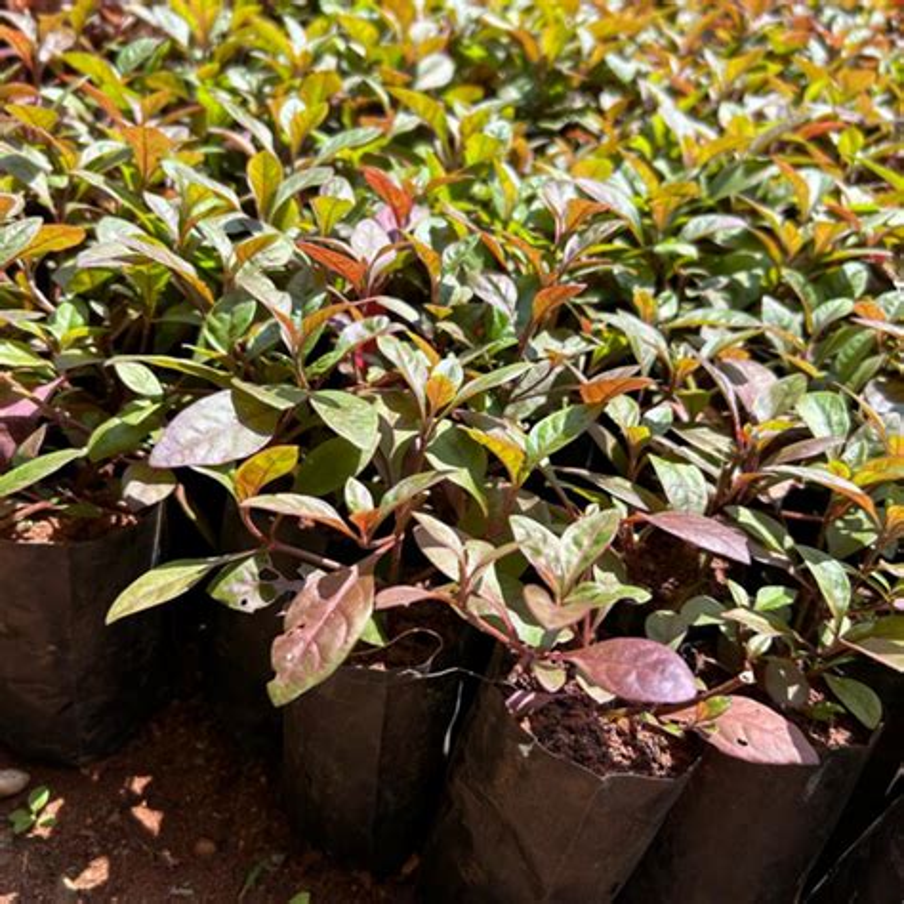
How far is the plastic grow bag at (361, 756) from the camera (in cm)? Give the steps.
Endpoints: (375, 665), (375, 870)
Physical size: about 9.2 cm
Size in pixels = 870 - 665 = 205 px
Focal length: about 1340 px
Distance from the camera = focal length * physical size / size in pixels = 1340 * 9.2 / 205 = 60.1 cm
